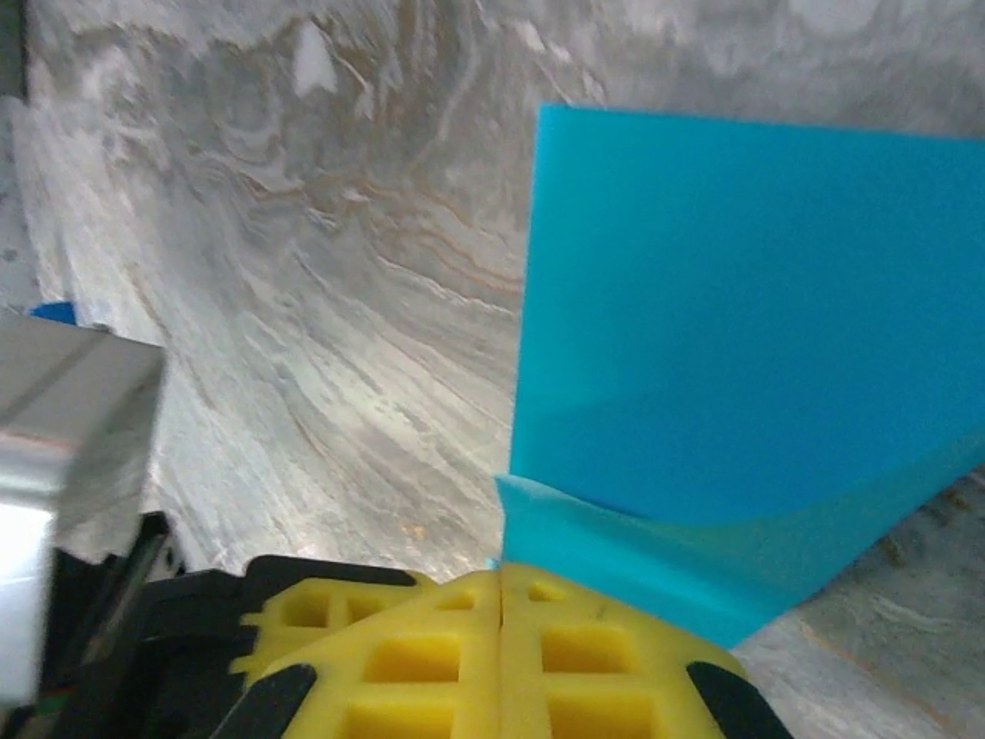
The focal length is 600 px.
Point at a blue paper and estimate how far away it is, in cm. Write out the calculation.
Location: (750, 381)
Endpoints: (730, 640), (773, 125)
Apparent span = √((773 - 730)² + (640 - 125)²) = 517 px
Real span ≈ 8.0 cm
Distance from the camera = focal length × real span / apparent span = 600 × 8.0 / 517 = 9.3 cm
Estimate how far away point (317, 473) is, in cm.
20.3
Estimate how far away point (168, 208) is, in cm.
25.9
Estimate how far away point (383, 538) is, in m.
0.180
